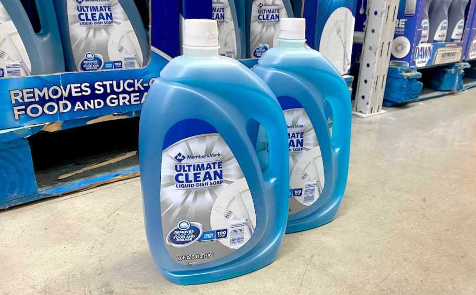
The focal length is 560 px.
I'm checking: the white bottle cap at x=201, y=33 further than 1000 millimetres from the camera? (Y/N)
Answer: N
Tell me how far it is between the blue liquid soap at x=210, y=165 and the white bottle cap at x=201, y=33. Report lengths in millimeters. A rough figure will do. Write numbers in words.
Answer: one hundred forty-nine millimetres
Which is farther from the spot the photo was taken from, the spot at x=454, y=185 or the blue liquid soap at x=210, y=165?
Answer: the spot at x=454, y=185
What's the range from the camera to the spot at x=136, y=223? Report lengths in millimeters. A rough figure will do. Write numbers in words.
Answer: seven hundred ninety millimetres
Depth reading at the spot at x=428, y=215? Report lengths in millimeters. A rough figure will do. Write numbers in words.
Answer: eight hundred twenty-two millimetres
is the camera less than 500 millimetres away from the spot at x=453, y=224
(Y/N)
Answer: N
